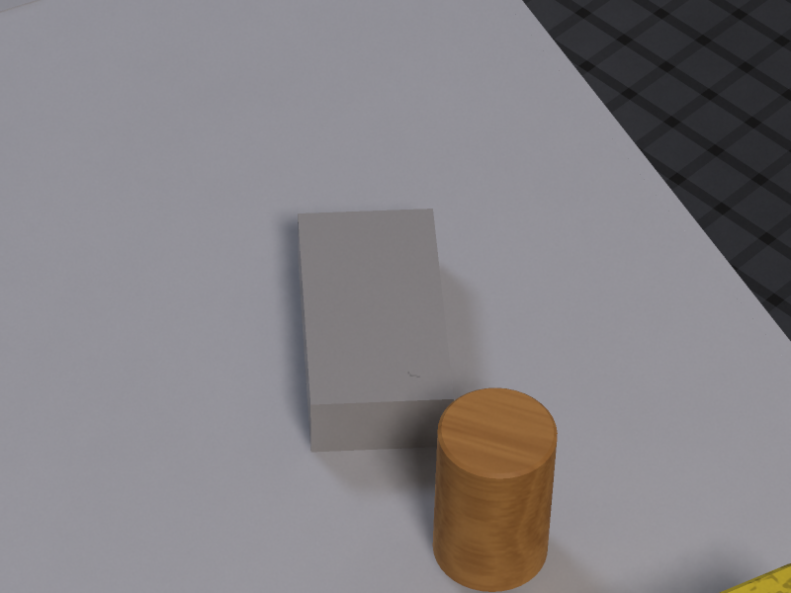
Q1. Give me the range from the camera to the block at (373,329). (in mm) Return JSON.
A1. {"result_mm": 672}

Q2. How far is the block at (373,329) from the cylinder at (493,488) (mm)? Return JSON.
A2. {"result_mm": 67}

Q3. How far off is the cylinder at (493,488) from whoever took this picture (mm)? Return JSON.
A3. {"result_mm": 618}

Q4. Which object has the greater depth, the surface at (491,550) or the surface at (105,98)? Return JSON.
A4. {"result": "surface at (105,98)"}

Q5. Depth of the surface at (643,143) from the viewer (mm)? Return JSON.
A5. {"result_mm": 2421}

Q6. i need the depth for the surface at (253,440)
(in mm) Return JSON.
A6. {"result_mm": 670}

